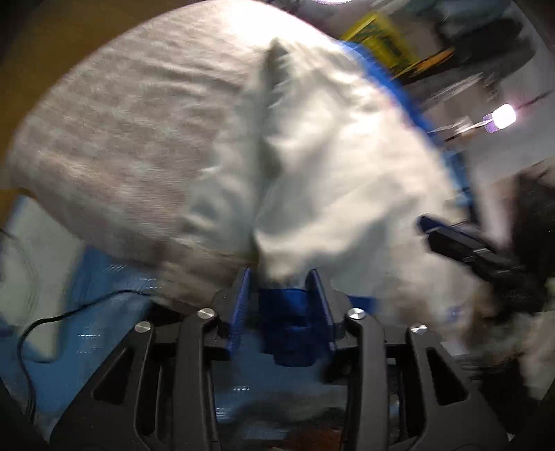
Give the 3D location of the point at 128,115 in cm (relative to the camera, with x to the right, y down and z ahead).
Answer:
(-11.8, -8.4, 12.3)

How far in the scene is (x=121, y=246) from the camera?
0.110 meters

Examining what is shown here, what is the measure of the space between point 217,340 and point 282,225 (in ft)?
0.283

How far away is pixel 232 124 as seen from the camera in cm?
16.5

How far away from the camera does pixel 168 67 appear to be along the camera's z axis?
0.149m

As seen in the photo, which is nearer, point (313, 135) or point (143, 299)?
point (143, 299)

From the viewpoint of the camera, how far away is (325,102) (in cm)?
21.2

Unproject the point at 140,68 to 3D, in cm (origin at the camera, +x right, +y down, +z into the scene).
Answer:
(-13.3, -14.8, 13.4)

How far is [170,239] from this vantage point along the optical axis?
4.64 inches

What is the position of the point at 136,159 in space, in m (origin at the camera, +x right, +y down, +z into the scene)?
(-0.098, -0.043, 0.120)

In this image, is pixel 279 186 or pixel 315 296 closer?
pixel 315 296

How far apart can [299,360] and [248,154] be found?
0.488 feet

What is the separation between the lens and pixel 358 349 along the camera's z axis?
6.0 centimetres

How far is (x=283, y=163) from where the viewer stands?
0.150 m

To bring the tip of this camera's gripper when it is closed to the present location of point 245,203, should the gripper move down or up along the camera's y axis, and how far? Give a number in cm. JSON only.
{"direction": "up", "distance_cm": 4.7}

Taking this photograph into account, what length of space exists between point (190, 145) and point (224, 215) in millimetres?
62

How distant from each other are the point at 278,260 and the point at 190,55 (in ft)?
0.750

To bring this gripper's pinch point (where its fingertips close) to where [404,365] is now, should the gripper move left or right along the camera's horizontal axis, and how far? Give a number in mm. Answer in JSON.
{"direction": "right", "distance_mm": 48}

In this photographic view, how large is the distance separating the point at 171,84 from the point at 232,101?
2.41 inches

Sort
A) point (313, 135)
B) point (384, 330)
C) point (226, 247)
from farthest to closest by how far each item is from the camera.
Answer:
point (313, 135) → point (226, 247) → point (384, 330)

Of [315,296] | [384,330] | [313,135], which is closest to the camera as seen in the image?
[384,330]

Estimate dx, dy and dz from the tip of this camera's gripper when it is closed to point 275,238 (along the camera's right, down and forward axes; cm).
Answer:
(-0.1, -2.4, 0.3)

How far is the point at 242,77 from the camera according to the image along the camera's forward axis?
0.616 feet

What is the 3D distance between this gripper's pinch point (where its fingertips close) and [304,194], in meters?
0.061

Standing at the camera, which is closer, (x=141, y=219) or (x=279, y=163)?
(x=141, y=219)

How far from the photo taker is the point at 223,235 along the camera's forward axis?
131mm

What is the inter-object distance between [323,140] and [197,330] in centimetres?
17.3
